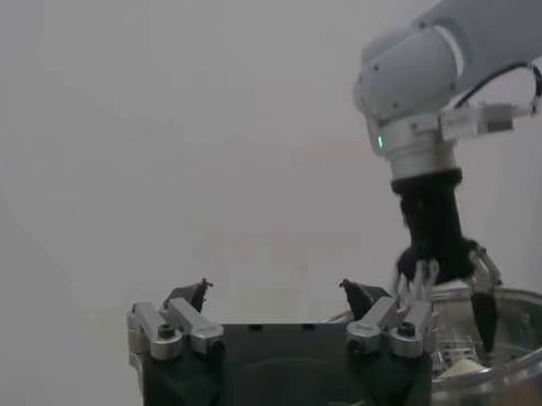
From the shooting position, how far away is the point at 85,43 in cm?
62.8

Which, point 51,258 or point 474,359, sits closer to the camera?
point 474,359

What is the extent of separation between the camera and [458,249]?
33.8cm

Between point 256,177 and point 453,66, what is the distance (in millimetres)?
431

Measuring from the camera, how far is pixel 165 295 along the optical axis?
65.2cm

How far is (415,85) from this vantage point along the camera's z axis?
0.317 metres

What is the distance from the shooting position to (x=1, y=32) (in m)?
0.599

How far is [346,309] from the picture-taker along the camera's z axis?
2.369ft

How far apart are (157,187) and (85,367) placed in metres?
0.341

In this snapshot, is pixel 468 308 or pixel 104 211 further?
pixel 104 211

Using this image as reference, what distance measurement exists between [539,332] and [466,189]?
1.499ft

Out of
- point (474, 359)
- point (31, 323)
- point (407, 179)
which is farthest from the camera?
point (31, 323)

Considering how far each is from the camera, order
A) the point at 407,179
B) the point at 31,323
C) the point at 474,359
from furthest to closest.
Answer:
1. the point at 31,323
2. the point at 474,359
3. the point at 407,179

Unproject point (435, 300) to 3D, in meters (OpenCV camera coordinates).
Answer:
(0.232, 0.138, 0.520)

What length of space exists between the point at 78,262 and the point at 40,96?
0.970 ft

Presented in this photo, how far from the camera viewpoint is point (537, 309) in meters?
0.411

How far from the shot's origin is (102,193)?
2.073 feet

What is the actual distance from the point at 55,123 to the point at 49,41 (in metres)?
0.143

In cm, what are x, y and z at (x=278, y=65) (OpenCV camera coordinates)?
(1.4, -26.8, 71.2)

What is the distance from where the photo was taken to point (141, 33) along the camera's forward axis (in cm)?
65.1

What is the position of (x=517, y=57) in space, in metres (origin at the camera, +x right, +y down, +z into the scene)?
(0.204, -0.120, 0.307)

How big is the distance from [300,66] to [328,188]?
0.809 ft

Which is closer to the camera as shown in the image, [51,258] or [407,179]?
[407,179]
